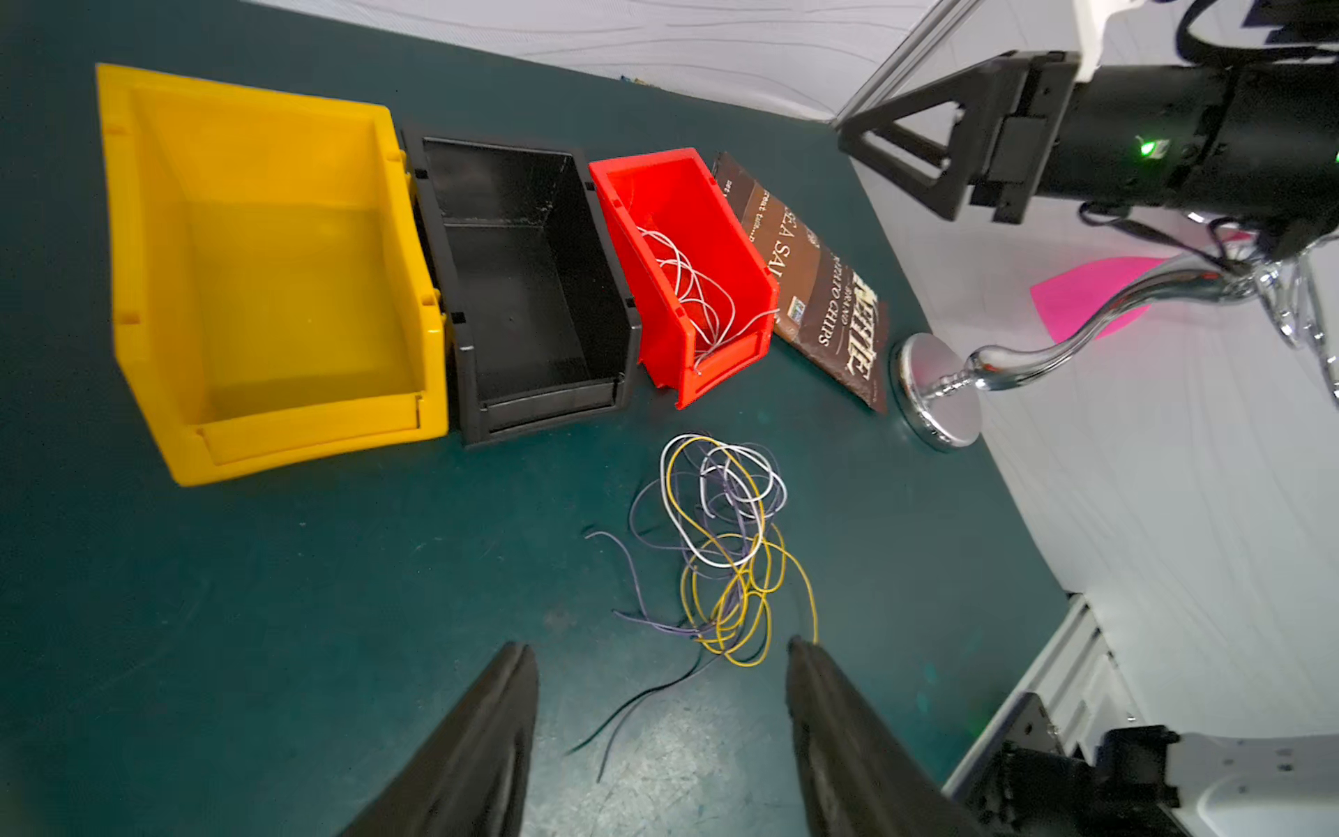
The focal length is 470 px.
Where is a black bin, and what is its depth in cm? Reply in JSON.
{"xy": [523, 263], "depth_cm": 37.4}
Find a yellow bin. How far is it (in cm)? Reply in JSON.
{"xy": [276, 315], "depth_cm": 28.2}
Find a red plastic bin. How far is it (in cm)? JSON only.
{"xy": [657, 190], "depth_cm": 41.8}
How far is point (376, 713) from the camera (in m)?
0.25
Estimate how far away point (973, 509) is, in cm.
57.1
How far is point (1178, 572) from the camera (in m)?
0.55
